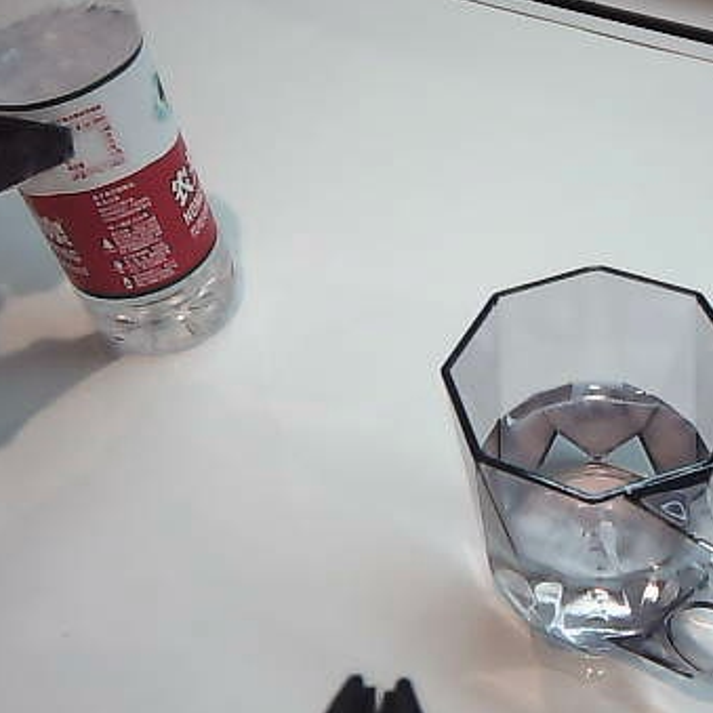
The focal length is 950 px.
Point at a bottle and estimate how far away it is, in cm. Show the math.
Pixel: (24, 3)
Endpoints: (7, 115), (144, 45)
Apparent span = √((144 − 7)² + (115 − 45)²) = 154 px
Real span ≈ 5.0 cm
Distance from the camera = focal length × real span / apparent span = 950 × 5.0 / 154 = 30.8 cm
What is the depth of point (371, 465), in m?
0.36
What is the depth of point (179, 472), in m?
0.37
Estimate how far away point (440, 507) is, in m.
0.35
